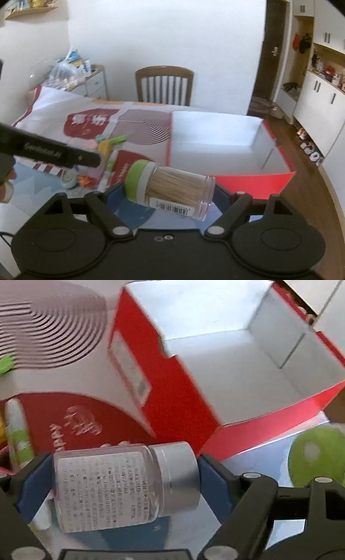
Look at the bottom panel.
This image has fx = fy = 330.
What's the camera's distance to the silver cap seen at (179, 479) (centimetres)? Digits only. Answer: 14.1
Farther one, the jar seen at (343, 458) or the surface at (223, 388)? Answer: surface at (223, 388)
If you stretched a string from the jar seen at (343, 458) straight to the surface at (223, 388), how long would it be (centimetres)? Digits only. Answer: 31.7
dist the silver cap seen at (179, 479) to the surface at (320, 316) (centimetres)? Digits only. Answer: 224.4
